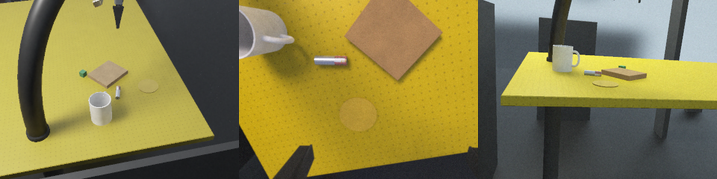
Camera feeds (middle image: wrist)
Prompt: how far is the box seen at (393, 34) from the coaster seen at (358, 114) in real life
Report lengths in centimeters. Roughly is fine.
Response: 20 cm

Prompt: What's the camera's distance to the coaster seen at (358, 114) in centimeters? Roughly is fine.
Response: 42 cm

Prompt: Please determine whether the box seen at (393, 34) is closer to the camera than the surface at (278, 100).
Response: yes

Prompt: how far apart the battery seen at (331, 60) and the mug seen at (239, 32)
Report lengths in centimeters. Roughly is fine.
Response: 19 cm

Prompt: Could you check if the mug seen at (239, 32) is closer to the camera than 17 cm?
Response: no

